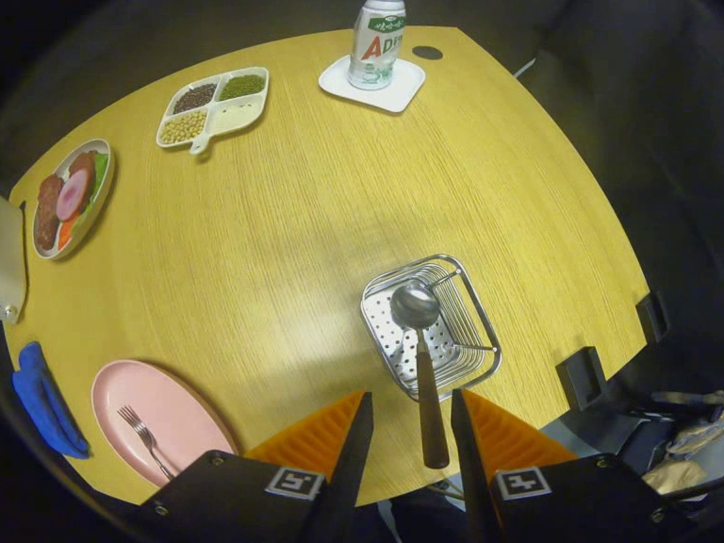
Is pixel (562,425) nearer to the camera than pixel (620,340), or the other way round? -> pixel (620,340)
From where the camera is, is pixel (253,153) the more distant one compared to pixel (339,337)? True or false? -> true
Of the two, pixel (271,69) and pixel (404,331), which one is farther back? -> pixel (271,69)
